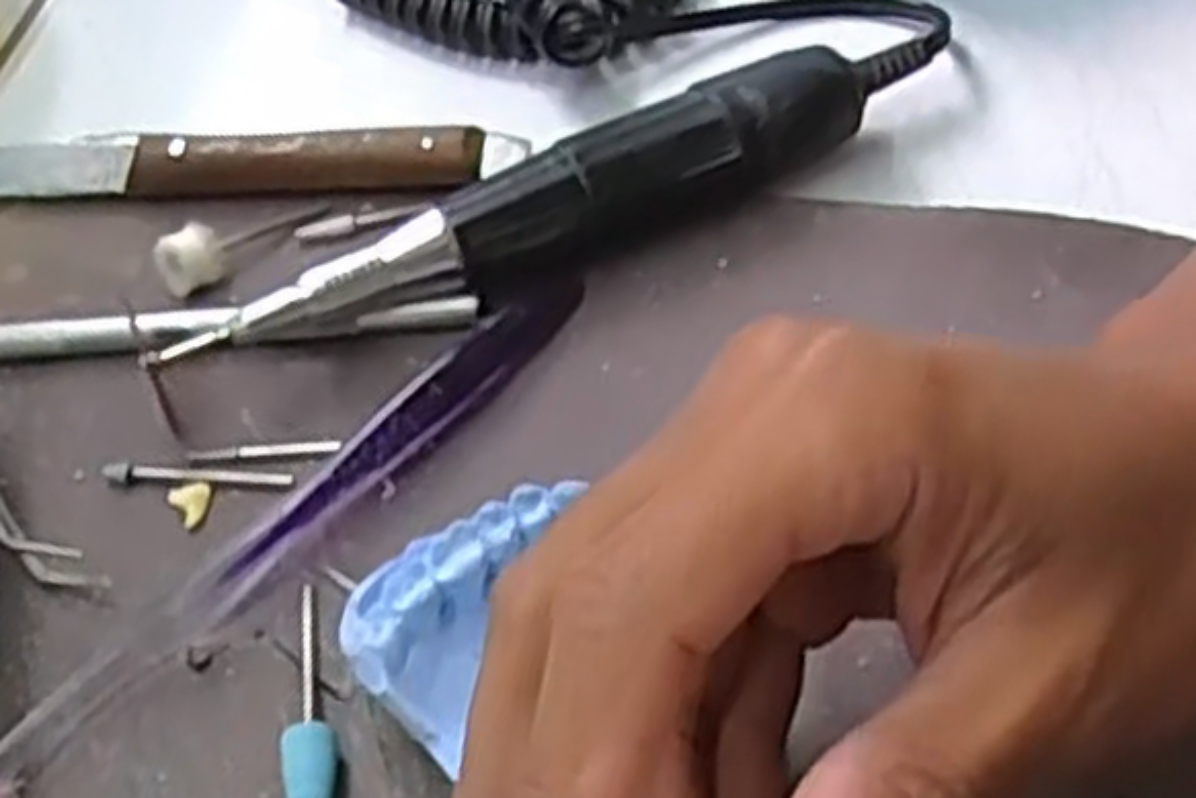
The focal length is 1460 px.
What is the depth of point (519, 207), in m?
0.329
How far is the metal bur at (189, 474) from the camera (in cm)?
31.2
